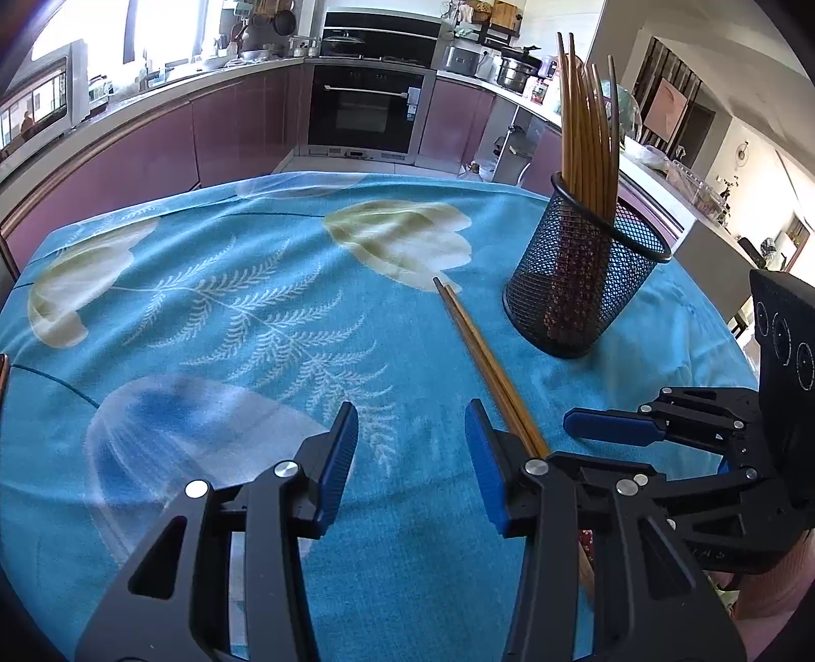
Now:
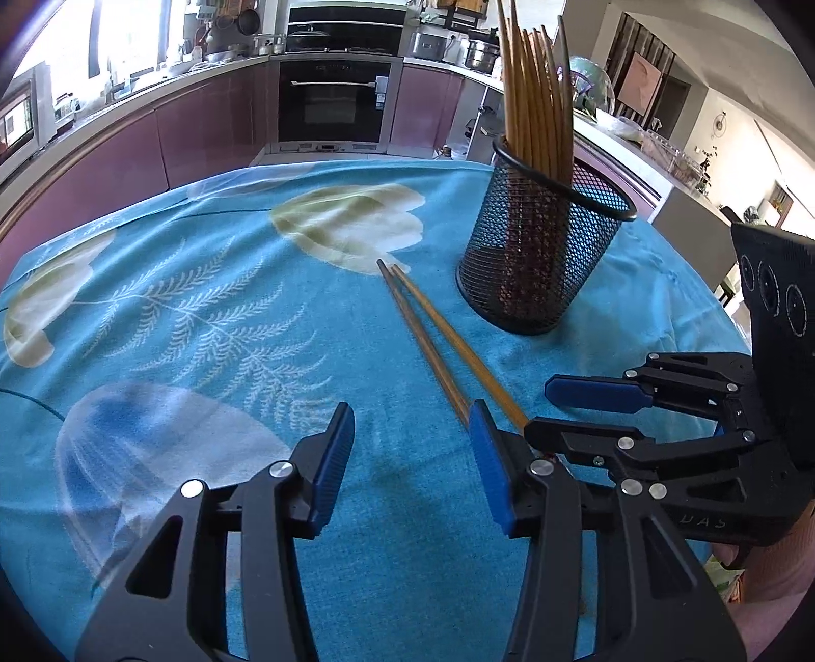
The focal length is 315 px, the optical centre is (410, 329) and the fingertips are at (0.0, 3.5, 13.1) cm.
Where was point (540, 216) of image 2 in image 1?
[585, 249]
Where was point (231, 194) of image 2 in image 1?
[283, 196]
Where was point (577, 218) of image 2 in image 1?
[617, 253]
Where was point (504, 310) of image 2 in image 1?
[547, 334]
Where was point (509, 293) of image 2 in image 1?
[553, 318]
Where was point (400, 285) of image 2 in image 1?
[453, 304]
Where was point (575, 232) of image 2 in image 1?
[614, 266]
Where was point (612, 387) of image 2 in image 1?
[627, 422]
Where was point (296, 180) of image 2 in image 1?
[348, 189]
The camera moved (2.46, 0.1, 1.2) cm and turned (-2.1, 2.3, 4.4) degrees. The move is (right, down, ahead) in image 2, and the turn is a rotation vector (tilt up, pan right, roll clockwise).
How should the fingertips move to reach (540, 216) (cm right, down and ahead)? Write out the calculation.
In image 1: (585, 249)
Lens distortion: too large to triangulate
Estimated depth ≈ 13.4 cm
Right of the camera ≈ 6.2 cm
Down from the camera ≈ -5.4 cm
From the fingertips = (right, down, depth) − fingertips = (6.2, -5.4, 13.4) − (0.0, 3.5, 13.1) = (6.2, -8.9, 0.3) cm
Is that point where the fingertips would close? no
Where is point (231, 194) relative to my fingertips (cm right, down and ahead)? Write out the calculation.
In image 1: (283, 196)
Lens distortion: too large to triangulate
Estimated depth ≈ 22.3 cm
Right of the camera ≈ -15.6 cm
Down from the camera ≈ -11.7 cm
From the fingertips = (right, down, depth) − fingertips = (-15.6, -11.7, 22.3) − (0.0, 3.5, 13.1) = (-15.6, -15.2, 9.2) cm
Is that point where the fingertips would close? no
